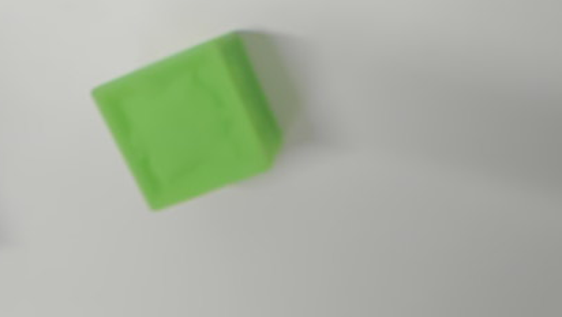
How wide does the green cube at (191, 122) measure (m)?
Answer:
My estimate is 0.067 m.
